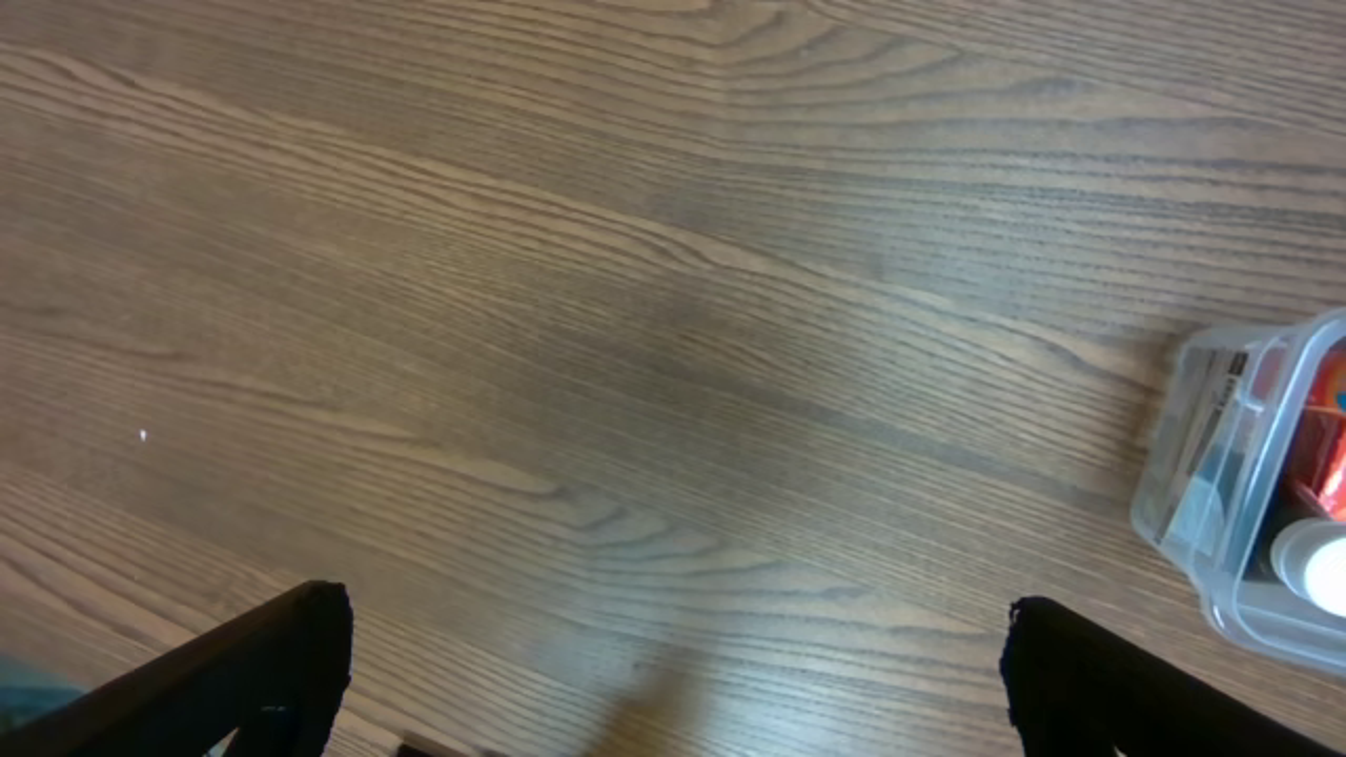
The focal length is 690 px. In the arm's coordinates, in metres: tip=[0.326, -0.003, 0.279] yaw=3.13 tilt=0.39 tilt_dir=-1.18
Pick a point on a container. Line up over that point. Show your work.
Container: at (1222, 490)
Where the gripper would land: (756, 391)
Error right in the picture ≈ 0.190 m
Error up in the picture ≈ -0.025 m
Picture right, in the arm's axes = (cos(yaw), sin(yaw)) = (cos(3.13), sin(3.13)) = (-1.000, 0.012)
Picture up, in the arm's axes = (-sin(yaw), cos(yaw)) = (-0.012, -1.000)
Move = error right * picture right + error up * picture up = 0.190 * (-1.000, 0.012) + (-0.025) * (-0.012, -1.000) = (-0.190, 0.027) m
New position = tip + move = (0.326, -0.003) + (-0.190, 0.027) = (0.136, 0.024) m
Length of the move = sqrt((-0.190)^2 + 0.027^2) = 0.192 m
Already lined up (within 0.02 m)? 0.192 >= 0.02, so no
